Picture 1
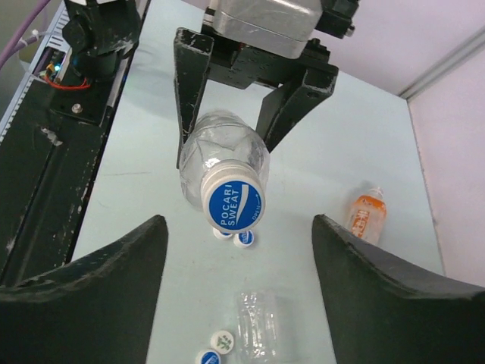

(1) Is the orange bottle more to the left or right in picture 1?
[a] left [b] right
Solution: b
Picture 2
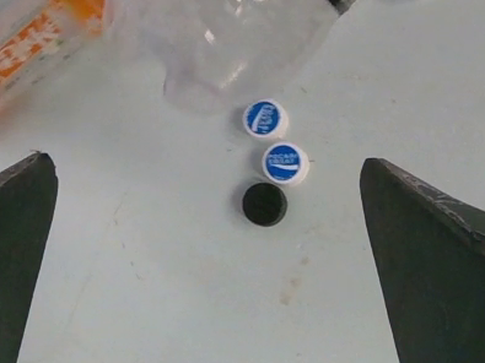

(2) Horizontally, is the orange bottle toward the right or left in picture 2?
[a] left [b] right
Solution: a
